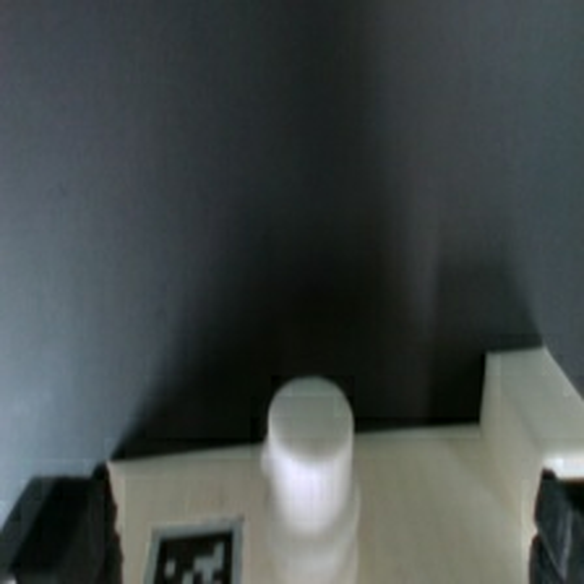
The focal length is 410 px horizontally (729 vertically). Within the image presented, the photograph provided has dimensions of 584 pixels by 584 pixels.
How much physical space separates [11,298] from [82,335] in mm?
19

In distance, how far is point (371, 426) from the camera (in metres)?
0.136

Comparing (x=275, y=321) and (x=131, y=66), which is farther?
(x=275, y=321)

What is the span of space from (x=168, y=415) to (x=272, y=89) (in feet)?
0.214

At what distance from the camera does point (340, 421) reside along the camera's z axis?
94mm

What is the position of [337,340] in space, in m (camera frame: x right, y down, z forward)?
(0.013, 0.009, 0.128)

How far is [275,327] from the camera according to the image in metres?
0.126

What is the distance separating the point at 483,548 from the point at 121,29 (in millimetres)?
118

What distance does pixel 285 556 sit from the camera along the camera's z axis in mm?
99

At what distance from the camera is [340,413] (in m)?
0.095

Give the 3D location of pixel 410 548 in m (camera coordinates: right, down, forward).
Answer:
(0.030, 0.038, 0.107)

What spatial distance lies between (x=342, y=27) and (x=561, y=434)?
0.083m

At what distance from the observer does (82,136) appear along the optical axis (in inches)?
4.23

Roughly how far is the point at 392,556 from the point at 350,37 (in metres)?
0.076

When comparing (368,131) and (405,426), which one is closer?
(368,131)

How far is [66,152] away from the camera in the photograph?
108 millimetres

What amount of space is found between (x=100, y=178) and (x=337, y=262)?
6.7 cm

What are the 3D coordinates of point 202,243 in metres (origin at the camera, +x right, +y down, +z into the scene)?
(-0.027, -0.007, 0.117)

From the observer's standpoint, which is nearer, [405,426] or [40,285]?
[40,285]

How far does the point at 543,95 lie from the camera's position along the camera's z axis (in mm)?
116

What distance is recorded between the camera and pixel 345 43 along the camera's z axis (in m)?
0.108
